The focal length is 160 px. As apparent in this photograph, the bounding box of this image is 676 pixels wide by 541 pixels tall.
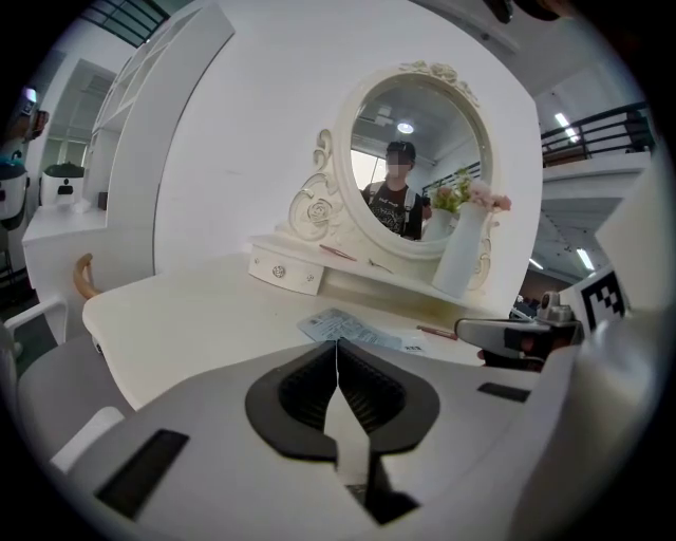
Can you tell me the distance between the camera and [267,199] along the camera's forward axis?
41.5 cm

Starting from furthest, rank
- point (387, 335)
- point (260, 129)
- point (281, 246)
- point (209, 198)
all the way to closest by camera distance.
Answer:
point (209, 198) > point (260, 129) > point (281, 246) > point (387, 335)

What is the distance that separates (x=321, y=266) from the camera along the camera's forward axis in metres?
0.33

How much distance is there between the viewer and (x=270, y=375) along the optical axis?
6.3cm

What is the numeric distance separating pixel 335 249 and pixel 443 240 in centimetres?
31.5

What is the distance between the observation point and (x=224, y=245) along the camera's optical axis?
45.5cm

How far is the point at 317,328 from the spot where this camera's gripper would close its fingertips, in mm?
146

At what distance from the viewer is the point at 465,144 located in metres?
0.37

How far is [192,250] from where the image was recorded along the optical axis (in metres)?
0.47

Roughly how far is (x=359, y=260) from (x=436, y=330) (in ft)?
0.87

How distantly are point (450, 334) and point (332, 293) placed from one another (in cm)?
31.4

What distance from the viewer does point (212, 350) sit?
0.460ft

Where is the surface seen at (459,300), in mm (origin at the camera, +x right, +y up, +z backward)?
(302, -81, -333)

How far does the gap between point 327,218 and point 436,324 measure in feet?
1.34

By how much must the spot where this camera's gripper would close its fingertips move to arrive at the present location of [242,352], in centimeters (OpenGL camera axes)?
(-11.8, -4.4, -4.5)

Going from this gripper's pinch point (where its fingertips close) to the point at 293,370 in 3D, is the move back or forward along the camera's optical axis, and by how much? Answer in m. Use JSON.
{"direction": "back", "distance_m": 0.040}

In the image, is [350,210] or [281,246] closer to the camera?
[281,246]

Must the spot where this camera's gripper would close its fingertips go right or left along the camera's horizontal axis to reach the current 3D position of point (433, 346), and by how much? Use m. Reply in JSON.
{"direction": "right", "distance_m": 0.186}

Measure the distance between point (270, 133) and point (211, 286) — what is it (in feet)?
1.49

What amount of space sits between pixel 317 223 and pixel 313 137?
0.807 feet

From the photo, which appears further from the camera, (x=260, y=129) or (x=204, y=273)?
(x=260, y=129)

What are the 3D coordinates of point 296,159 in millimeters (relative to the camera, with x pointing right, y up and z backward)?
(-115, 302, -384)

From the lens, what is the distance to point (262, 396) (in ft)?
0.16

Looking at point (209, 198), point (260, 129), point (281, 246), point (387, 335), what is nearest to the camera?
point (387, 335)

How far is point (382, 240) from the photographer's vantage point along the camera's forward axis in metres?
0.41

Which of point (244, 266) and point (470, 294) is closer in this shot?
point (244, 266)

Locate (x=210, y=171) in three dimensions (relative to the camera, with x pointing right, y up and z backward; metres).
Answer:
(-0.434, 0.330, -0.408)
